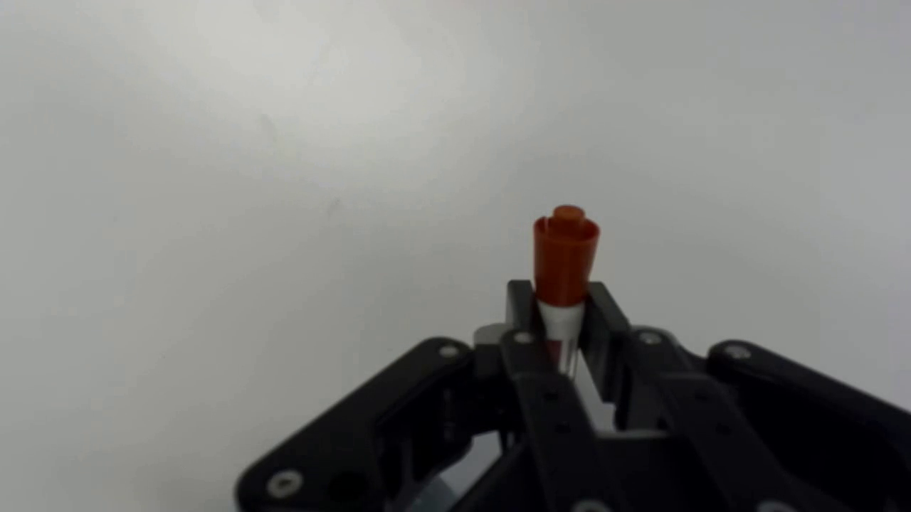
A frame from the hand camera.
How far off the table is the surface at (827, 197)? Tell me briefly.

Relative to the table, the height of the surface at (827, 197) is 0.0 inches.

